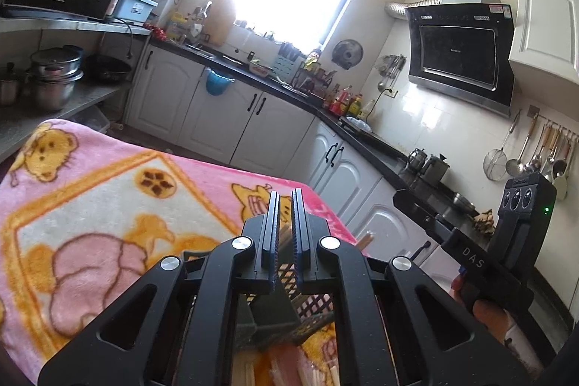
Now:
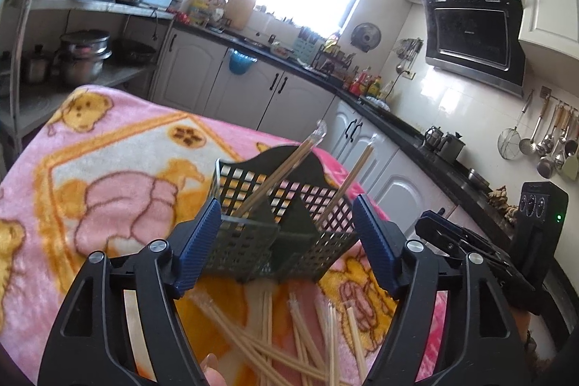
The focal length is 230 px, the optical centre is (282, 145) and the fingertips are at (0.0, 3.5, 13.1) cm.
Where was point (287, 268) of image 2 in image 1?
[267, 342]
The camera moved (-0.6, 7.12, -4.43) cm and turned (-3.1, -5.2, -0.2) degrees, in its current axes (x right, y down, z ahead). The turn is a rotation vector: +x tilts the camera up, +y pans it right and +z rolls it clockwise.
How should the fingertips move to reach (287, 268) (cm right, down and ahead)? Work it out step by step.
Match in image 1: (267, 342)
Lens distortion: too large to triangulate
Depth by eye ≈ 25.3 cm
Right of the camera ≈ 0.6 cm
Down from the camera ≈ 15.0 cm
From the fingertips = (right, down, depth) - fingertips = (0.6, 15.0, 25.3) - (0.0, 3.5, 13.1) = (0.6, 11.5, 12.2) cm
Between the fingers? no
